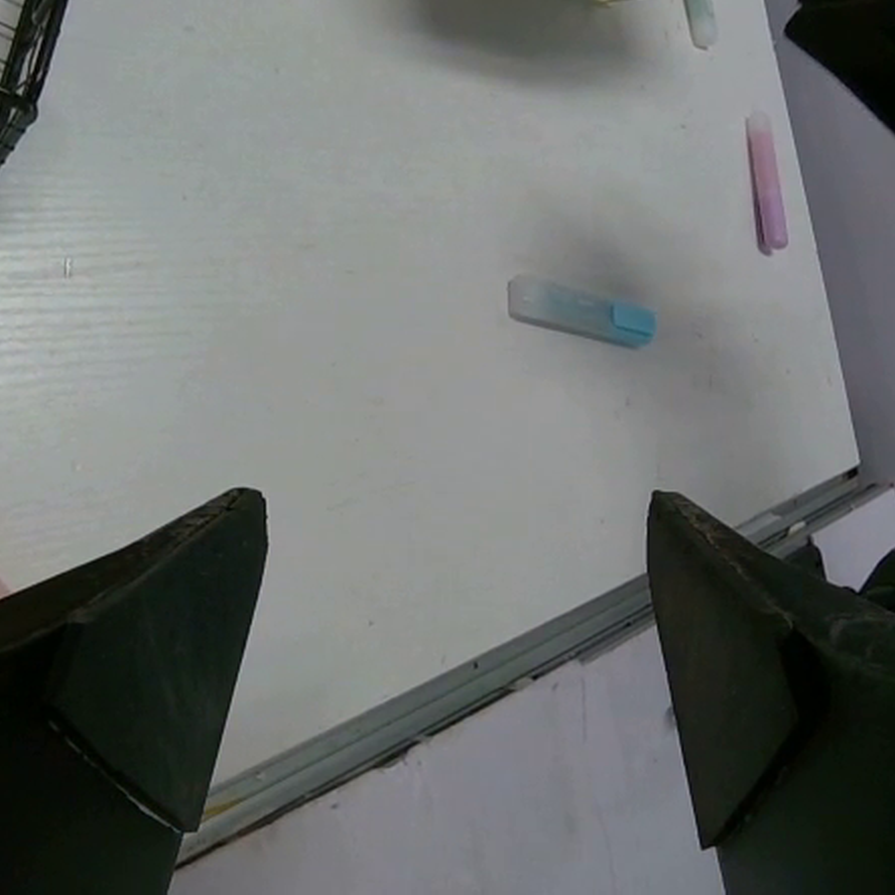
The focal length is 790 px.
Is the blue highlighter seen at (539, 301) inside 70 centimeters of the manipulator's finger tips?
yes

